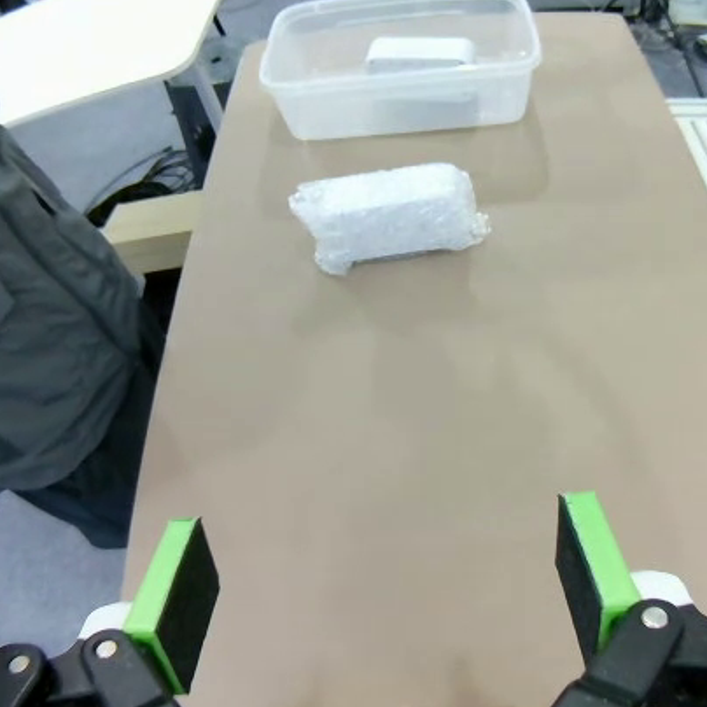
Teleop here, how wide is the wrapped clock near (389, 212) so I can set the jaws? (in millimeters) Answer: approx. 87 millimeters
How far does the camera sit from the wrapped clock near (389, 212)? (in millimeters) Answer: approx. 590 millimeters
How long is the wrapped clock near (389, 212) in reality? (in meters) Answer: approx. 0.163 meters
